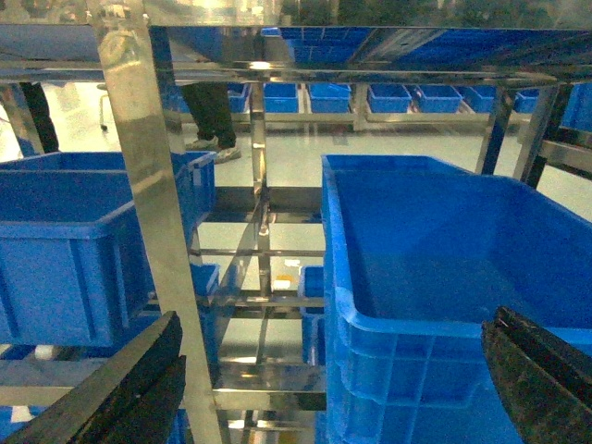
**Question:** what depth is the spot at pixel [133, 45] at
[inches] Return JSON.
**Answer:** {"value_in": 9.7}

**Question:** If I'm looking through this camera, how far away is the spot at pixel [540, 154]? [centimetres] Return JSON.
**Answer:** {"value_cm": 96.6}

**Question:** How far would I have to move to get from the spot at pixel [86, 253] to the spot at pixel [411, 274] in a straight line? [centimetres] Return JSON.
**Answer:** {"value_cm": 49.8}

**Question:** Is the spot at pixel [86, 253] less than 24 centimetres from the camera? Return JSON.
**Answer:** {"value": false}

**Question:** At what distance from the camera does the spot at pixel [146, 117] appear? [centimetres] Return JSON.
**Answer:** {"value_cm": 26.9}

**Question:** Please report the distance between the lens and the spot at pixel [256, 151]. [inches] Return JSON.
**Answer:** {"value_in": 41.1}

